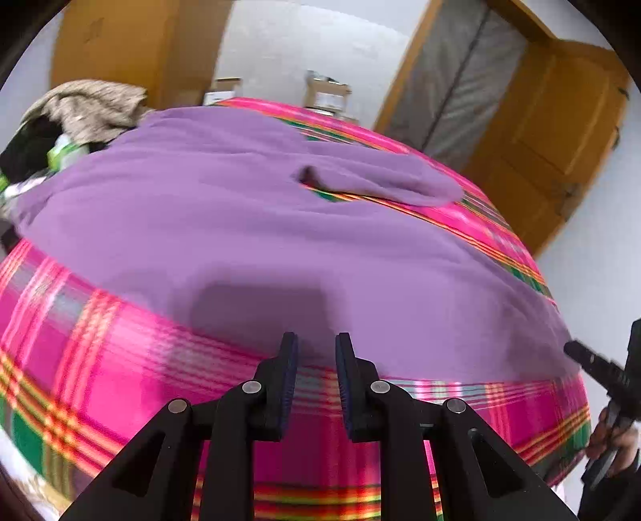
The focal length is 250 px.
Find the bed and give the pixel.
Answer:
(100, 360)

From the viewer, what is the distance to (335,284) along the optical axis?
6.59 inches

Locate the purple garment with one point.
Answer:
[248, 224]

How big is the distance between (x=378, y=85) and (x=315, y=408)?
4.722 ft

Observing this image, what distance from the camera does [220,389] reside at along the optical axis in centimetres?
10.8

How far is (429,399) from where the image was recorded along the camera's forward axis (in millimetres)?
136

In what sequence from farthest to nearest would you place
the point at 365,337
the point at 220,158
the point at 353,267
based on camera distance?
1. the point at 220,158
2. the point at 353,267
3. the point at 365,337

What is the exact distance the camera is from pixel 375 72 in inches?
37.41

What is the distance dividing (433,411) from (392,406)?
1.8 cm

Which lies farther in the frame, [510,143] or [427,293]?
[510,143]

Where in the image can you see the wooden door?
[561, 132]

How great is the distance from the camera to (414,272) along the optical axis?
7.85 inches

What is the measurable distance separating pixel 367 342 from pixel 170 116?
1.354ft

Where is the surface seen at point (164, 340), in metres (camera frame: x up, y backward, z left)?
(-0.035, -0.114, 0.085)

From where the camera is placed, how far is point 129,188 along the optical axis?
16.4 centimetres

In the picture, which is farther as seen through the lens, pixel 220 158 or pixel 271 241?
pixel 220 158

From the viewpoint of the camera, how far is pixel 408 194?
0.301 metres

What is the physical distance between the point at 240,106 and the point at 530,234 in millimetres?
1274

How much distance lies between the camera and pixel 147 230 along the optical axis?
14.7cm

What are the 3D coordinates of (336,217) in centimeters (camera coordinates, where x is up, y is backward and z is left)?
(4.7, -19.6, -1.4)
